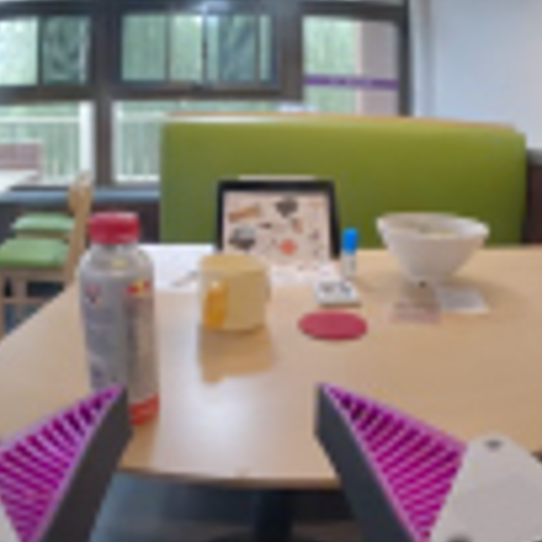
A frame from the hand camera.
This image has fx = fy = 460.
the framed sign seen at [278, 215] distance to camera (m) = 0.915
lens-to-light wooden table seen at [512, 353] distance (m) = 0.502
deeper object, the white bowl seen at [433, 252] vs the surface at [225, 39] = surface at [225, 39]
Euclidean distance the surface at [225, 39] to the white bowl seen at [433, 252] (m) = 2.813
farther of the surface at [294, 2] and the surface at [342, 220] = surface at [294, 2]
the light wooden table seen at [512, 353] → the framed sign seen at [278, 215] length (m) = 0.542
